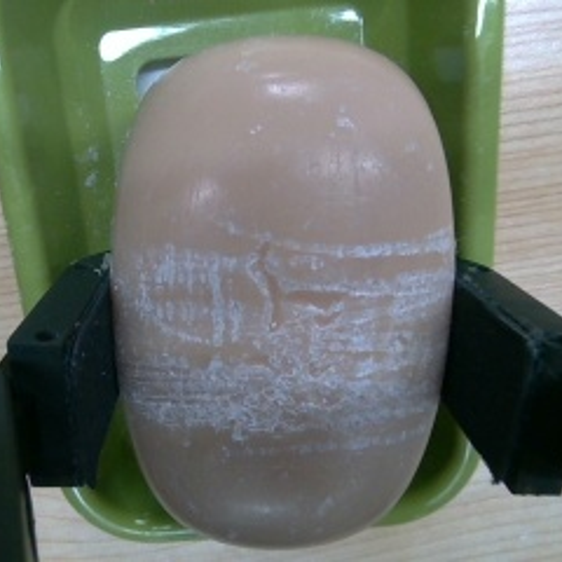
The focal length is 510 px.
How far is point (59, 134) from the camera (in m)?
0.11
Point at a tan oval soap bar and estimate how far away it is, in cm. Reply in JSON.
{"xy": [282, 244], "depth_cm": 6.4}
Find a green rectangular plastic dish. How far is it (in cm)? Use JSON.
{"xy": [62, 52], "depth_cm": 10.5}
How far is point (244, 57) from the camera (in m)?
0.07
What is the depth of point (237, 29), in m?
0.11
